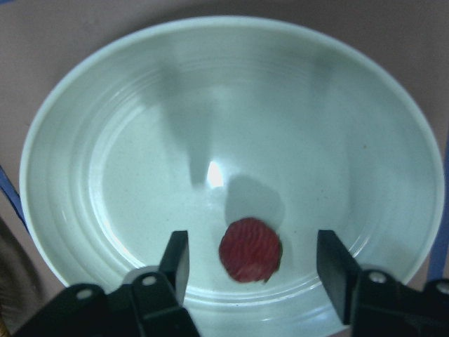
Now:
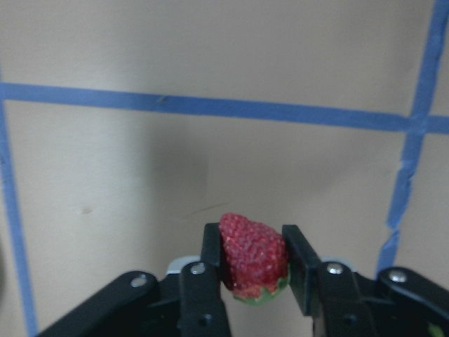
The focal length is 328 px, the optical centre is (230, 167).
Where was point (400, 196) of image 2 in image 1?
out of view
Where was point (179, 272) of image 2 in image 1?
on the gripper
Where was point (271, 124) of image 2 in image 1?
out of view
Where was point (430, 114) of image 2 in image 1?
out of view
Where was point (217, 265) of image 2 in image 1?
on the gripper
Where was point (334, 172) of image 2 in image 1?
out of view
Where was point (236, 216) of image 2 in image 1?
moved
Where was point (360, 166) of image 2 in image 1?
out of view
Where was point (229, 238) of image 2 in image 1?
moved
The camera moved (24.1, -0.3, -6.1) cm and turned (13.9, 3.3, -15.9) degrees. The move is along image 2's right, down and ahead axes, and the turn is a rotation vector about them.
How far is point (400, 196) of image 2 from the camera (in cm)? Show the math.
In image 1: out of view, so can't triangulate
Depth ≈ 18.5 cm
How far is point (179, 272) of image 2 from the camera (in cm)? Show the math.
In image 1: it moves with the camera, so can't triangulate
Depth ≈ 11.1 cm
